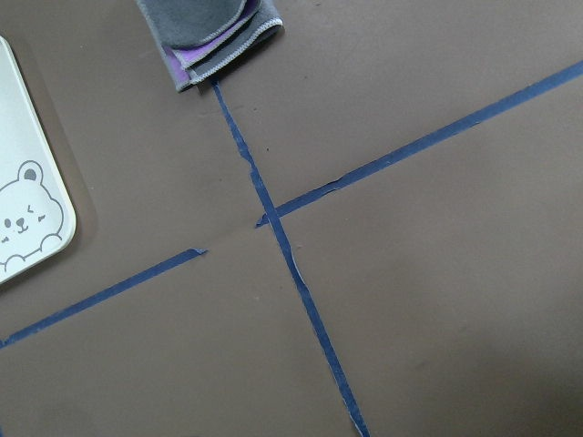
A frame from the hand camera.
Need depth of the spot at (x=324, y=264) from the camera. [millimetres] -> The spot at (x=324, y=264) is at a depth of 377 millimetres.
Estimate the real-world distance between the spot at (x=156, y=166) and the spot at (x=406, y=319). [millimetres] -> A straight line from the spot at (x=156, y=166) to the spot at (x=406, y=319) would be 279 millimetres long.
depth of the spot at (x=152, y=200)
[millimetres] -> The camera sees the spot at (x=152, y=200) at a depth of 423 millimetres.
